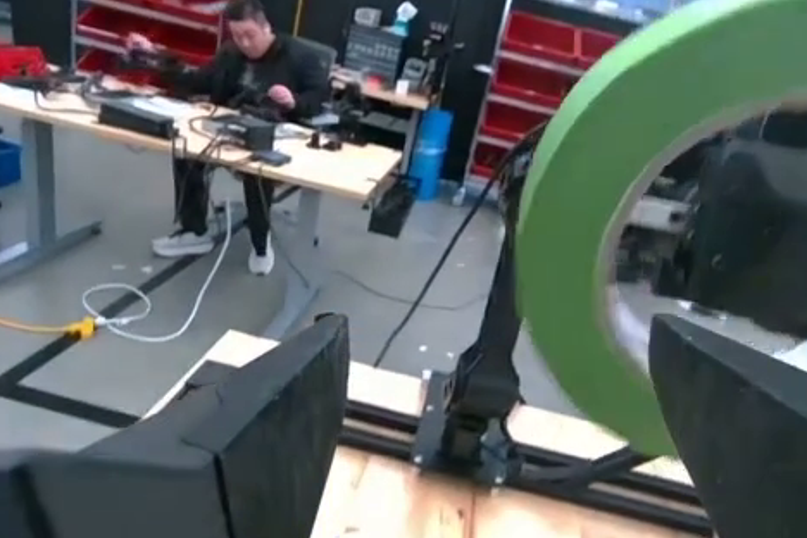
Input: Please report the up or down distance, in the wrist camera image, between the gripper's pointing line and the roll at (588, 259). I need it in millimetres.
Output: Up by 9 mm.
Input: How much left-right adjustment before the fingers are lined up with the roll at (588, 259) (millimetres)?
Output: Right by 21 mm.
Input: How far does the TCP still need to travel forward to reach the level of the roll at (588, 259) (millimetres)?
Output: Roughly 23 mm.
